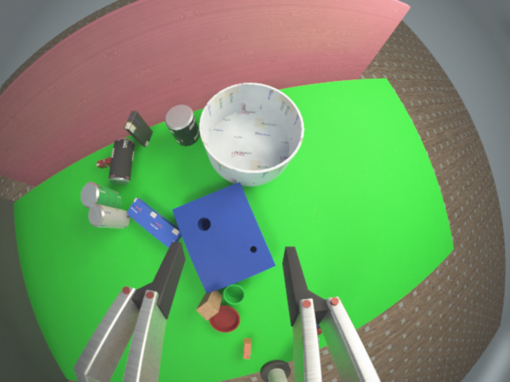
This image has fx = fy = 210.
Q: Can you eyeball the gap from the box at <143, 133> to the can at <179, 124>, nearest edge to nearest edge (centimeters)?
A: 8
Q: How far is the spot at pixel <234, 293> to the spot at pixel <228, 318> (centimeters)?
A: 8
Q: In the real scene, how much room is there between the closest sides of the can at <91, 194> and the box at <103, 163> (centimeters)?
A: 8
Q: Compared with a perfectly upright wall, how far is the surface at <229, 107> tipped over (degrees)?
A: 0
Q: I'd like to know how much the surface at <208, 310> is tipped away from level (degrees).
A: 1
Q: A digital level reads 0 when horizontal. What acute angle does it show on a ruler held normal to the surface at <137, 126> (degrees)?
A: 0
